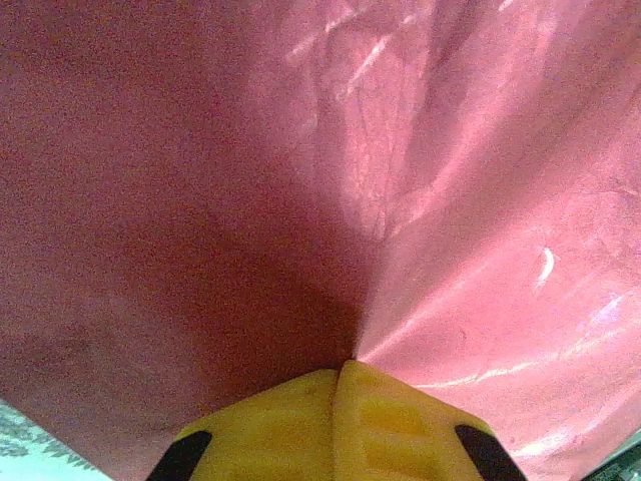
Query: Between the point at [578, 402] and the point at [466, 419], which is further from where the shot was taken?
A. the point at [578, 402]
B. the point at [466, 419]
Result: A
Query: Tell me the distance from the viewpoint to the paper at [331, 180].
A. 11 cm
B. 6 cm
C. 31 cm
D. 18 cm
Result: B
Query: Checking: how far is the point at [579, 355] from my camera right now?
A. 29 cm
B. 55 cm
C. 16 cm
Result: C
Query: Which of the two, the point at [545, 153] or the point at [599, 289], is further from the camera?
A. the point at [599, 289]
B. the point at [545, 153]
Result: A
